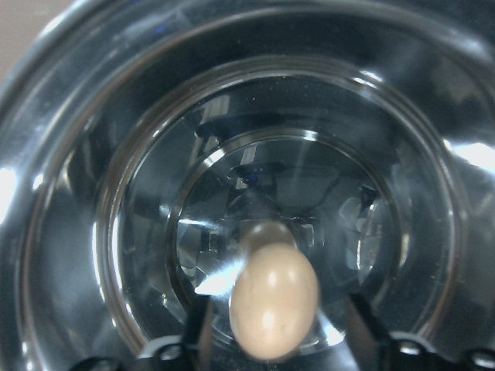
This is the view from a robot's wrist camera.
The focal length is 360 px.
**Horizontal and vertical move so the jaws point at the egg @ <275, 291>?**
That's 0.001 metres to the left and 0.013 metres up.

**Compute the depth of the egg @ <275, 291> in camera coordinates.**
Its depth is about 0.153 metres.

